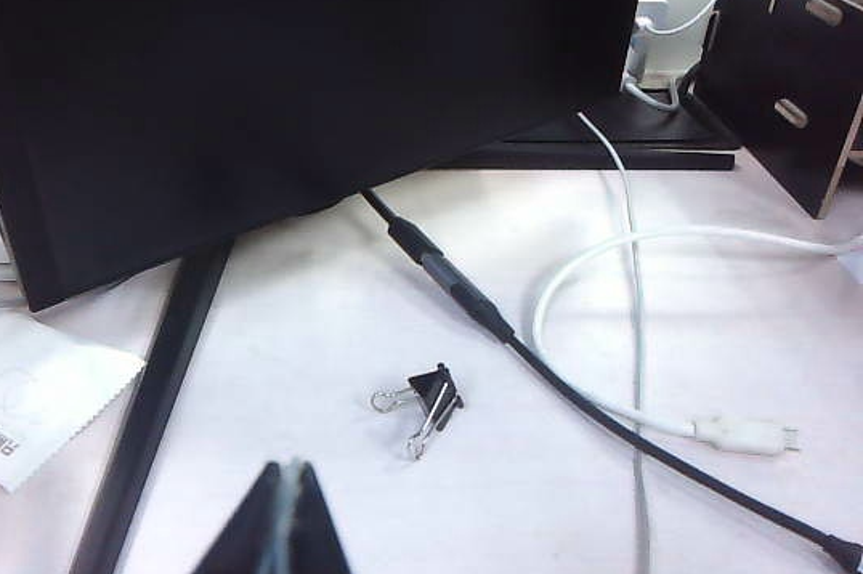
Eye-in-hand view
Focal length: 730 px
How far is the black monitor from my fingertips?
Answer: 23.5 centimeters.
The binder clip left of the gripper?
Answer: No.
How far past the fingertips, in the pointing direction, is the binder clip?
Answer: 15.5 centimeters.
